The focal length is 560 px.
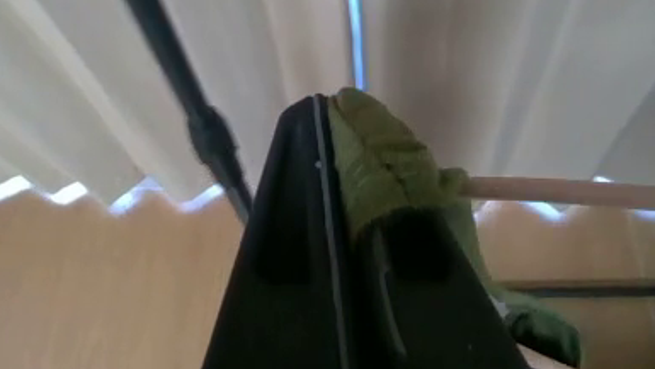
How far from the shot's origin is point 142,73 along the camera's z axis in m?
0.819

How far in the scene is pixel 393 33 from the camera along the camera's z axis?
685 millimetres

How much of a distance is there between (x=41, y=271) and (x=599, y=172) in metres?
1.153

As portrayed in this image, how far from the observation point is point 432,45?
0.729m

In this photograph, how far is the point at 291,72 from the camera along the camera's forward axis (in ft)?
2.696

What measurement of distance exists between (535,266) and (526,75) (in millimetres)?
514

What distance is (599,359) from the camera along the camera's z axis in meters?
1.079

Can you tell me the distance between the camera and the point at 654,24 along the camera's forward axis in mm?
662

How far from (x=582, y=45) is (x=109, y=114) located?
0.734 metres

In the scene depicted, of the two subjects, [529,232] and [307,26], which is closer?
[307,26]

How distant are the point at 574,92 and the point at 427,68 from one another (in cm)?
22.4

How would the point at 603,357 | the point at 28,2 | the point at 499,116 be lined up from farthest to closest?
1. the point at 603,357
2. the point at 499,116
3. the point at 28,2

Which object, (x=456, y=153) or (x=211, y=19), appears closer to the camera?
(x=211, y=19)

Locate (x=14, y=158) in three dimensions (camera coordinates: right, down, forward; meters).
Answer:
(-0.630, -0.051, 1.066)

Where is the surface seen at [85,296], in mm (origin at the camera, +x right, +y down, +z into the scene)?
(-521, 241, 1174)

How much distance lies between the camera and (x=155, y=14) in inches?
12.09

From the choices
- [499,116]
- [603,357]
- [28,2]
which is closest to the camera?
[28,2]

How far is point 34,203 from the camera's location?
1.265m

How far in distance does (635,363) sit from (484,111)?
0.589 m

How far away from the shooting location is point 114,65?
787 millimetres

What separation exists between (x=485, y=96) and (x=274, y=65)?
31.1 centimetres

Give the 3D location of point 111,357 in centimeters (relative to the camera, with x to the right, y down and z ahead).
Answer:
(-44.1, 35.2, 112.1)

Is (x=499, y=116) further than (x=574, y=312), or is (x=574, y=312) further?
(x=574, y=312)
